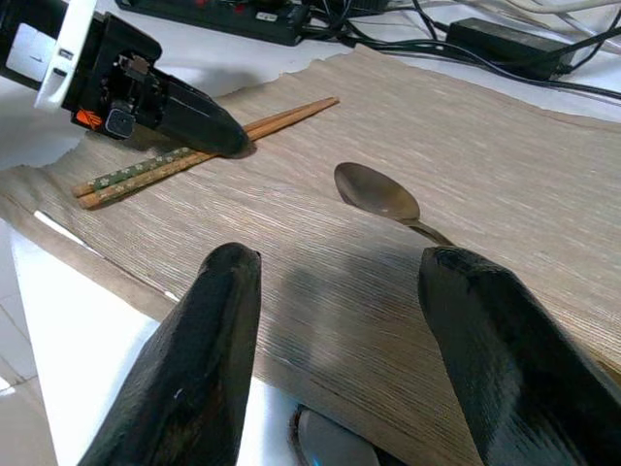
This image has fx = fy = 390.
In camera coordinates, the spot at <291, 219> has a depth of 8 in.
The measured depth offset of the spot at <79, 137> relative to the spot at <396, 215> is 2 in.
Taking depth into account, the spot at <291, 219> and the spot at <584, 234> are 7 in apart.
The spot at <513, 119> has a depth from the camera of 13 in.
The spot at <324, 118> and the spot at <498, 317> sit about 11 in from each other.
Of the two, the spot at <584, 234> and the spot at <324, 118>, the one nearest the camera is the spot at <584, 234>.
